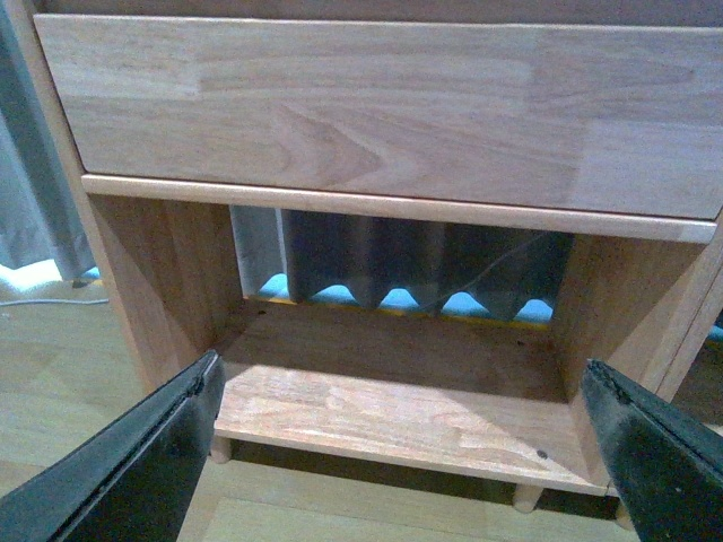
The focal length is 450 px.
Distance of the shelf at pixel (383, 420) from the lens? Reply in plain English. Relative to the camera, the shelf at pixel (383, 420) sits at a depth of 23.9 inches.
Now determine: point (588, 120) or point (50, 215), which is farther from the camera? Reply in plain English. Of point (588, 120) and point (50, 215), the more distant from the viewpoint is point (50, 215).
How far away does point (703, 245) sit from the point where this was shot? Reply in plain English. Looking through the camera, point (703, 245) is about 14.0 inches away.
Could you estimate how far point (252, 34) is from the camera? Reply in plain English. Measured from the camera, point (252, 34) is 13.0 inches away.
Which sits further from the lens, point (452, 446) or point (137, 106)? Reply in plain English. Between point (137, 106) and point (452, 446), the one lying at greater depth is point (452, 446).
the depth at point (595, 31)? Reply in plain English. Along the camera's viewing axis, point (595, 31) is 11.7 inches out.
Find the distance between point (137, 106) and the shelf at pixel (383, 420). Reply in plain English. Between point (137, 106) and the shelf at pixel (383, 420), the distance is 18.3 inches.
